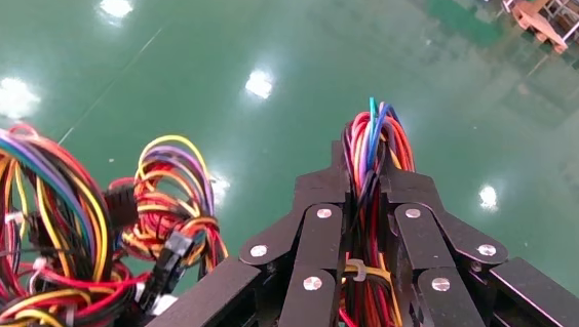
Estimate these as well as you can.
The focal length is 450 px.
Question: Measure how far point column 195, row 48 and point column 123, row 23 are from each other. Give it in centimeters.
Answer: 29.9 centimeters

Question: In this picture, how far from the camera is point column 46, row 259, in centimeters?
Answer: 21.8 centimeters

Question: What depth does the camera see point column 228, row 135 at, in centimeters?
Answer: 176.2 centimeters

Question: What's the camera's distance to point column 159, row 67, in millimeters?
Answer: 1828 millimeters

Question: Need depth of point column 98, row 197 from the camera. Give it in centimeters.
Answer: 22.0 centimeters

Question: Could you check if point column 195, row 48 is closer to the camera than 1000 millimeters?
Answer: no

